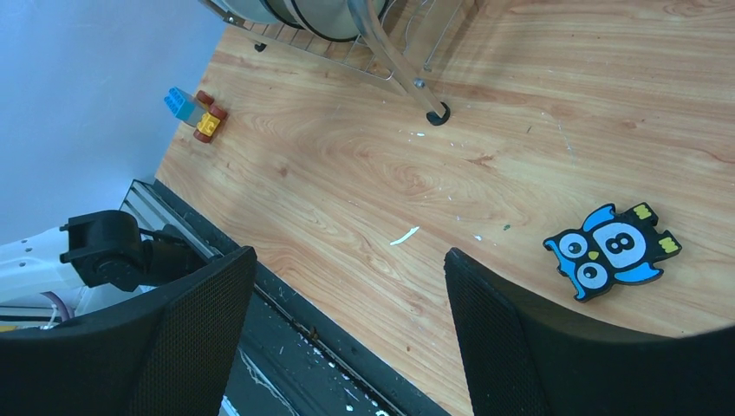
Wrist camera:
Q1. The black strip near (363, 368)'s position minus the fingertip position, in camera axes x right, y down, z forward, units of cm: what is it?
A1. [0.5, 13.4, 20.1]

